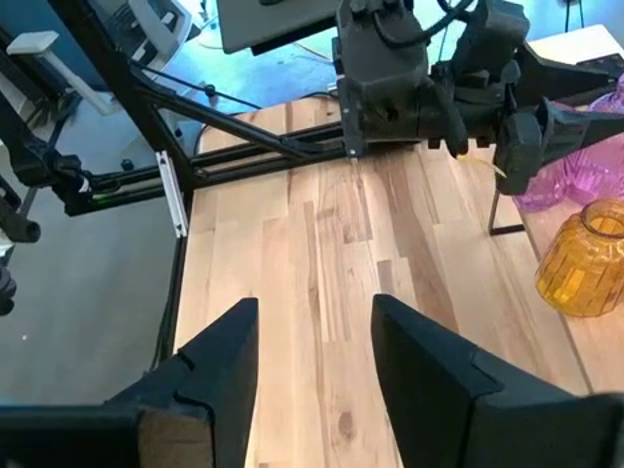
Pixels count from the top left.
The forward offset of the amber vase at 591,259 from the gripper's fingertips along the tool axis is 20.1 cm.
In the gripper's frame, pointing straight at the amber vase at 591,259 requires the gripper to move down.
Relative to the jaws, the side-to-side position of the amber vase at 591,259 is 22.5 cm to the right.
